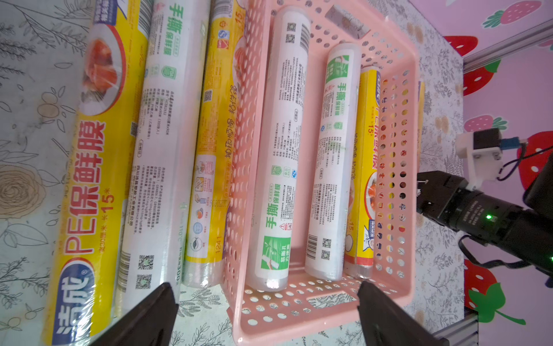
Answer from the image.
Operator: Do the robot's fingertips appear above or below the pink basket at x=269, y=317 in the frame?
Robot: above
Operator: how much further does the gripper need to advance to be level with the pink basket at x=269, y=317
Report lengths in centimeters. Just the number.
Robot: 4.0
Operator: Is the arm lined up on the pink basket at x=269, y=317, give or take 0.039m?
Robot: no
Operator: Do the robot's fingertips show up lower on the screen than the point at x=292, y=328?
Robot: no
